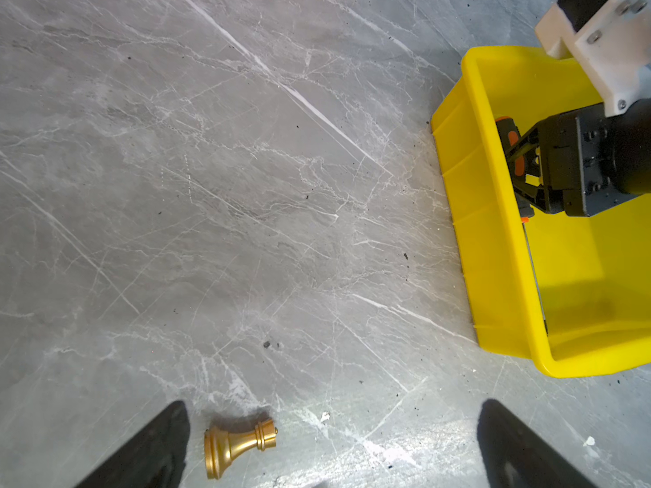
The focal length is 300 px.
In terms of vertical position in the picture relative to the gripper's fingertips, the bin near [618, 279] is further up.
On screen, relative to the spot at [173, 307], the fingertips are lower.
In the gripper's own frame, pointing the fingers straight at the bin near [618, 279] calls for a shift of 0.28 m to the right and 0.07 m down.
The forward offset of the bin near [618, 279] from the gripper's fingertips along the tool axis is 0.19 m.
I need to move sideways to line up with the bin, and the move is 0.28 m to the right.
